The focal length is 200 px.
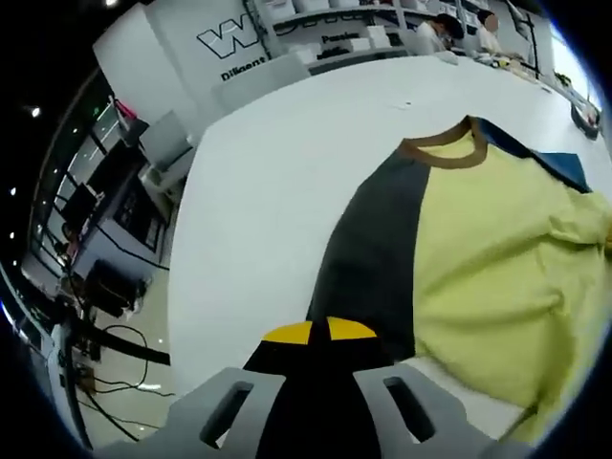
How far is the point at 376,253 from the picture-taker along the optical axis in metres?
0.145

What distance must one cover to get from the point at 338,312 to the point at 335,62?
8.674 feet

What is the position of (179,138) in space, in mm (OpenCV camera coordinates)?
(-1239, -860, 1475)

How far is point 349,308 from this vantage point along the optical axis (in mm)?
123

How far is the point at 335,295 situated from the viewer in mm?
129

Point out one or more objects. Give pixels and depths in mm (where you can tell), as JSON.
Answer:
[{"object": "brown collar", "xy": [445, 151], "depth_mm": 192}, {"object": "white worktop", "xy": [277, 163], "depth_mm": 291}, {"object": "garment", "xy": [478, 258], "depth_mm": 119}, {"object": "wall sign", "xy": [229, 43]}]

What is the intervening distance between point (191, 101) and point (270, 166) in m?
2.140

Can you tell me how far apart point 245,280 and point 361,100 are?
0.402m

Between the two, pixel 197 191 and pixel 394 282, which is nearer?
pixel 394 282

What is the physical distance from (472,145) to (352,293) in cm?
24.3

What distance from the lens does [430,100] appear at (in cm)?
29.4

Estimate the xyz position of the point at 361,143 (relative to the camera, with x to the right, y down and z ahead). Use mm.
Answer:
(71, -118, 257)

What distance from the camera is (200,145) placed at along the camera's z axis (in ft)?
1.789

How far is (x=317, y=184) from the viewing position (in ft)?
0.763

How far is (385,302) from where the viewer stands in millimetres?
122

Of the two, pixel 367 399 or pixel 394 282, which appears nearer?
pixel 367 399

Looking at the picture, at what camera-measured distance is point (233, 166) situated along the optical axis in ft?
1.116

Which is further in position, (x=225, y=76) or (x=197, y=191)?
(x=225, y=76)
